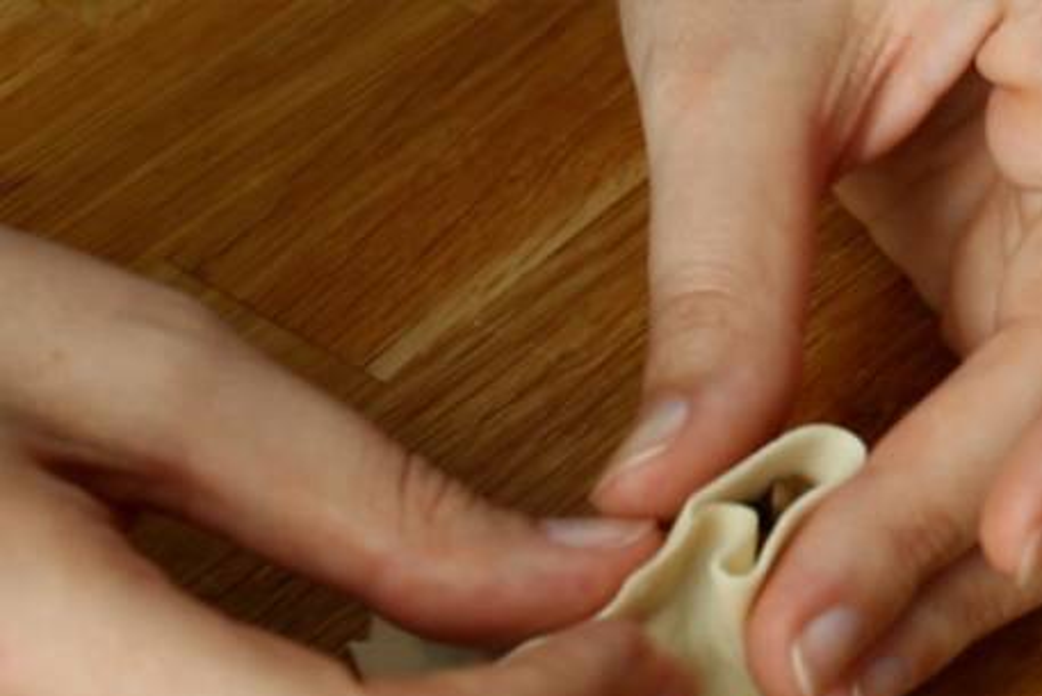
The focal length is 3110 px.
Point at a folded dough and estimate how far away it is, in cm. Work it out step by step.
Position in the image: (694, 580)
Endpoints: (365, 672), (863, 462)
Size in the image = √((863 - 365)² + (672 - 462)²) = 540 px
Actual size ≈ 7.5 cm
Depth = focal length × actual size / size in the image = 3110 × 7.5 / 540 = 43.2 cm
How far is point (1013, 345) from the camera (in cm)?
45.3
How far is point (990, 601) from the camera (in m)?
0.447
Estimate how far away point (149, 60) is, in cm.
55.2
